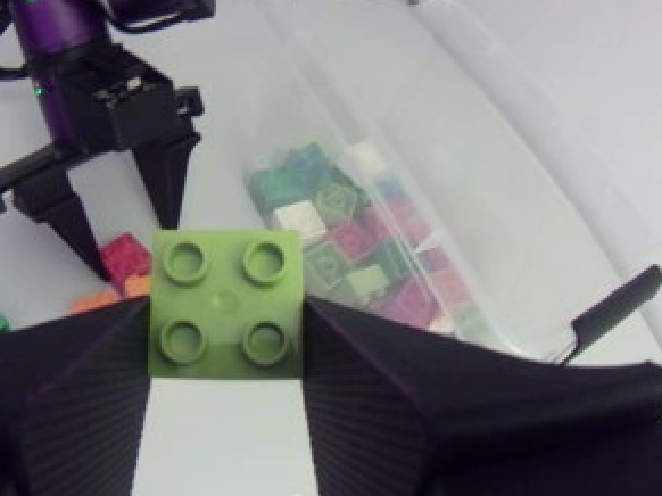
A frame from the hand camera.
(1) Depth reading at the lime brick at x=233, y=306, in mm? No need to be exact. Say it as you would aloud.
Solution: ninety-eight millimetres
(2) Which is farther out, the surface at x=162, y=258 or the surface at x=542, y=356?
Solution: the surface at x=542, y=356
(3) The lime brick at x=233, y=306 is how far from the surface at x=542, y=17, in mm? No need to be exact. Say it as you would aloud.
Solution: six hundred fifty-two millimetres
